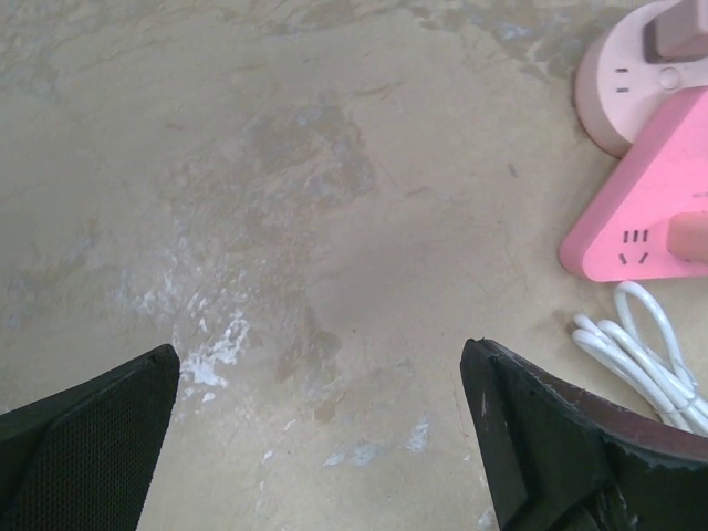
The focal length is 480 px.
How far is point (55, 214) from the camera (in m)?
0.315
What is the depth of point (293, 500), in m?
0.296
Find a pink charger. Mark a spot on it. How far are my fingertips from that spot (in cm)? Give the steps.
Where the fingertips would meet: at (328, 347), depth: about 14.8 cm
Pink charger: at (689, 215), depth: about 28.1 cm
Ahead = object depth - fingertip depth = 28.1 - 14.8 = 13.3 cm
Right of the fingertips: about 20.9 cm
Down from the fingertips: about -5.7 cm
Total distance = sqrt(ahead^2 + right^2 + down^2) = sqrt(13.3^2 + 20.9^2 + (-5.7)^2) = 25.4 cm
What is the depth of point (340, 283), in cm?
31.7
